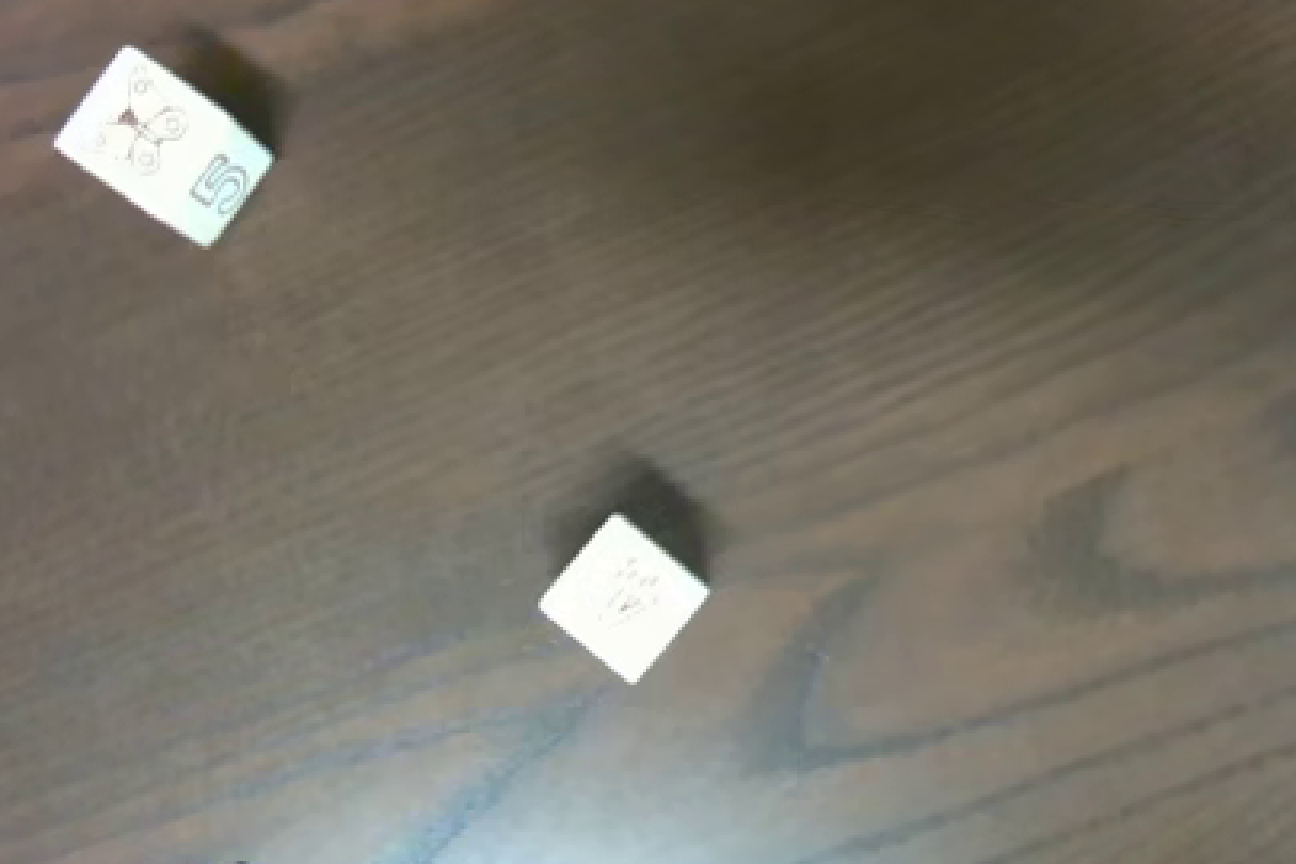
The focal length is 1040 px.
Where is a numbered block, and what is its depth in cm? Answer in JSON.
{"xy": [148, 136], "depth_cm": 24.5}
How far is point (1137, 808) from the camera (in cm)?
29.2
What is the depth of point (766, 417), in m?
0.285
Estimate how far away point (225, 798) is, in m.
0.275
